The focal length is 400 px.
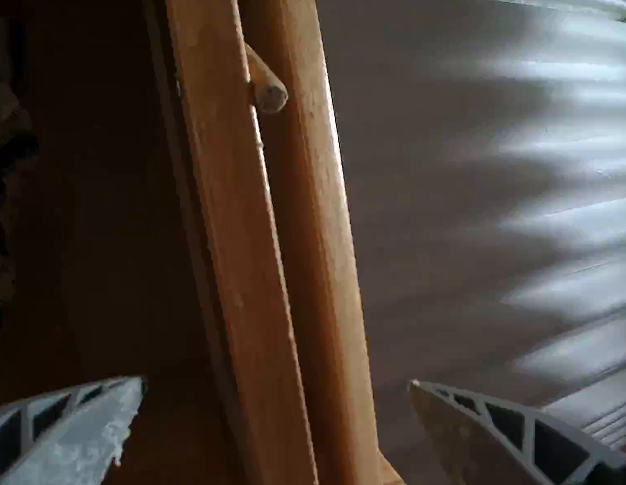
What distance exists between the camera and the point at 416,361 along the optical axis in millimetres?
1126

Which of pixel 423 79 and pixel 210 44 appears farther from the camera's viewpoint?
pixel 423 79

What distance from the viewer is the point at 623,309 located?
143.8 centimetres

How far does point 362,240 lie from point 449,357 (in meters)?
0.443

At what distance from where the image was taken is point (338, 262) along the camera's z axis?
0.496 feet

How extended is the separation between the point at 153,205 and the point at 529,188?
1.221 meters

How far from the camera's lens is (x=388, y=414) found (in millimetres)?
1100

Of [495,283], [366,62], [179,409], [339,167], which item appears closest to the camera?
[339,167]

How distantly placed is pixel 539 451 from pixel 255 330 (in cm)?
7.6

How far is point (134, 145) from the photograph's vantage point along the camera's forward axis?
359 mm

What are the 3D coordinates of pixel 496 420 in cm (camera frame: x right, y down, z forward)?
(4.0, 3.8, 8.3)

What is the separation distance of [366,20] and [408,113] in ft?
0.873

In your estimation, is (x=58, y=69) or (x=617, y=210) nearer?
(x=58, y=69)

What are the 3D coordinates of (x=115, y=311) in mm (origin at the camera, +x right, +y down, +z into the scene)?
(-197, 68, 376)

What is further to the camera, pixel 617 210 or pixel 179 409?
pixel 617 210

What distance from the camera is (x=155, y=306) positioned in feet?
1.280

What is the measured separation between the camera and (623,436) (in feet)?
4.749

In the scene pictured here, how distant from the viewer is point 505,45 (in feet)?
3.941

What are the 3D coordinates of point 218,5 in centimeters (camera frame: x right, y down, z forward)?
(-2.5, -6.4, 10.4)

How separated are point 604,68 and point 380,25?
960 mm

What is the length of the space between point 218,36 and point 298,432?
11.8cm

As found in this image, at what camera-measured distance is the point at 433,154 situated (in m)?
1.138

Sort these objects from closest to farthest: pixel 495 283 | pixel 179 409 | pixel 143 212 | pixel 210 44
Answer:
1. pixel 210 44
2. pixel 179 409
3. pixel 143 212
4. pixel 495 283
